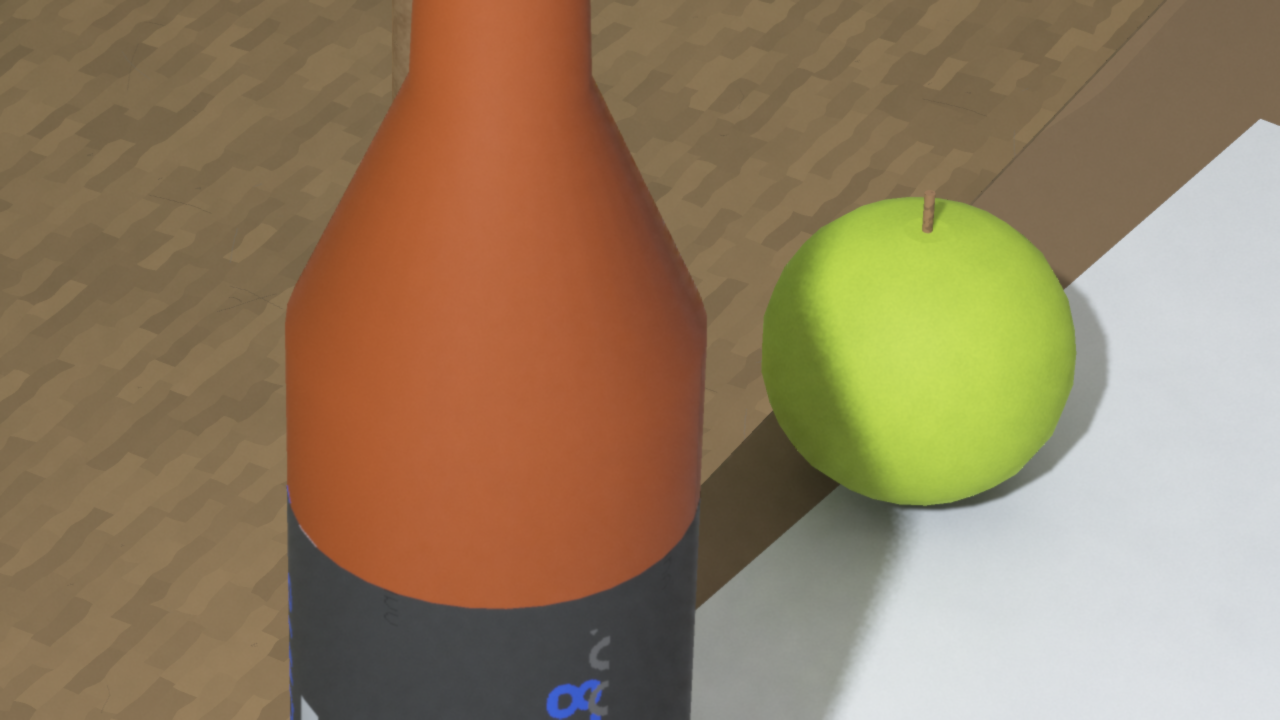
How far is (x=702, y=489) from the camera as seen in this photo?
1.171 m

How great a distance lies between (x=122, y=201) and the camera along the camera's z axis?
8.077ft

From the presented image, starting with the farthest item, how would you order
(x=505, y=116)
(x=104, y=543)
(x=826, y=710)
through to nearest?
(x=104, y=543), (x=826, y=710), (x=505, y=116)

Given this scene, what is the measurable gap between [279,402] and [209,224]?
15.3 cm

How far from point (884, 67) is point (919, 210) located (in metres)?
1.443

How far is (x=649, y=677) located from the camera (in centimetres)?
91.4

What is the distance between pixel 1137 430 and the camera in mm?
1192

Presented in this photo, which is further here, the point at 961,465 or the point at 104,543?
the point at 104,543

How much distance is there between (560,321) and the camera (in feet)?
2.835

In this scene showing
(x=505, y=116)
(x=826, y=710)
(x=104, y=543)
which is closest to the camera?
(x=505, y=116)

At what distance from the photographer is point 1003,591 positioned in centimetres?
114.0

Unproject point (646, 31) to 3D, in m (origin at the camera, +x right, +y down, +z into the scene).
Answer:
(0.003, -0.172, 2.606)

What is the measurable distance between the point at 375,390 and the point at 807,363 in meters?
0.277

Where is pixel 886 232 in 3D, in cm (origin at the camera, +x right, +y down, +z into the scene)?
(5.6, -2.9, 113.9)

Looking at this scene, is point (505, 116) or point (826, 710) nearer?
point (505, 116)

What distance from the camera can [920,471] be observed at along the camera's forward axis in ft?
3.723

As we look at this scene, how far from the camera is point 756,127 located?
2.534 m

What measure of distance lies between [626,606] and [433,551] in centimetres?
3.9

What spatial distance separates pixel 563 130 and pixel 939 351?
27.8cm

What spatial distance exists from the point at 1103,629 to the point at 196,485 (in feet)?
3.887

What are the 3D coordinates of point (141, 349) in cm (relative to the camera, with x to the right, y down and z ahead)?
(-23.6, -0.5, 236.0)

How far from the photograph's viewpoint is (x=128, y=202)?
2461mm
